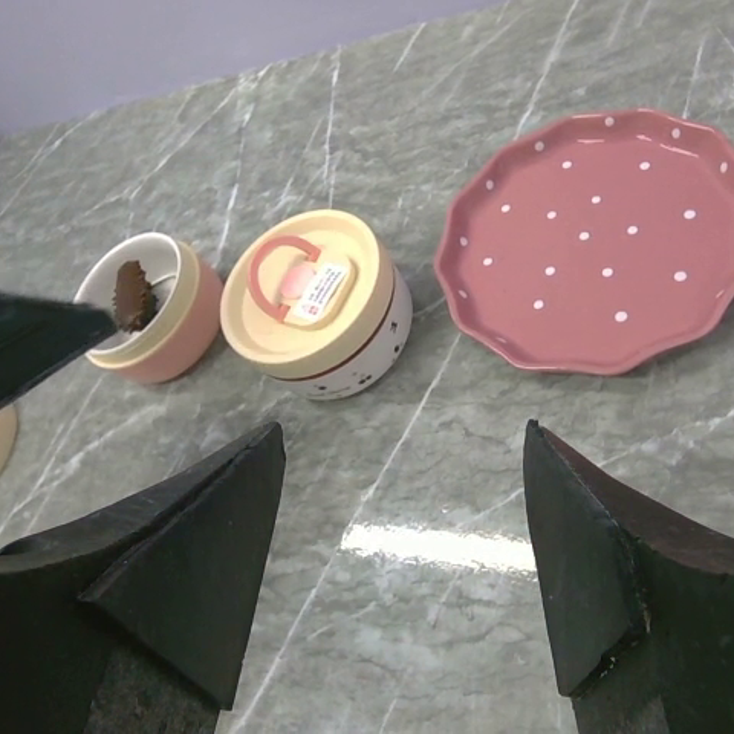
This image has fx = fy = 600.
* **range to the container at x=315, y=309 from gripper tips:** 231 millimeters
* **finger-to-small printed label gap:** 242 millimeters
* **forward reach from the fingertips to the dotted pink plate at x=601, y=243:** 219 millimeters
* **the dotted pink plate side relative to gripper (left/right):** right
